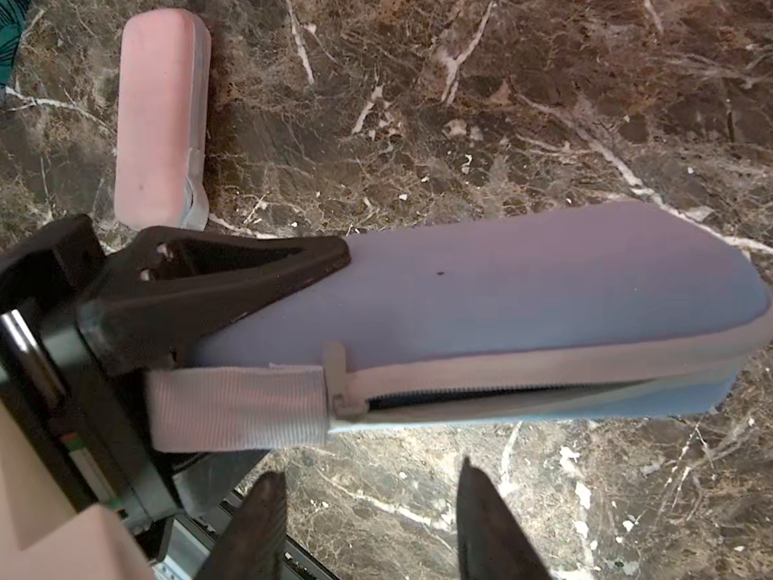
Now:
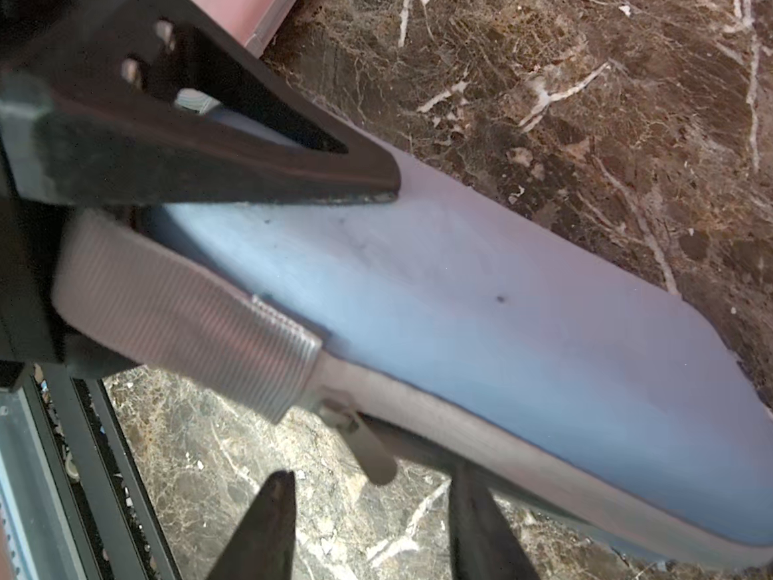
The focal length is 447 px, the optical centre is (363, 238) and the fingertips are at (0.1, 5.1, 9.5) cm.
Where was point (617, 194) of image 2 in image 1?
[550, 119]
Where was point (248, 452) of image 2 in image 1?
[355, 478]
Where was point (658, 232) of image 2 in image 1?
[599, 134]
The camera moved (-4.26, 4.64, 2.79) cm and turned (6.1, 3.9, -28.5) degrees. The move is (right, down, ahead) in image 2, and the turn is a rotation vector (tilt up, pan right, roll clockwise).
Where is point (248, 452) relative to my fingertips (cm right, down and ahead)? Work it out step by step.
Match in image 1: (355, 478)
Lens distortion: small, but non-square pixels can throw off triangulation
Estimated depth ~ 29.5 cm
Right of the camera ~ -7.6 cm
Down from the camera ~ 13.1 cm
From the fingertips = (right, down, depth) - fingertips = (-7.6, 13.1, 29.5) - (0.1, 5.1, 9.5) = (-7.7, 8.0, 20.0) cm
Is that point where the fingertips would close? no
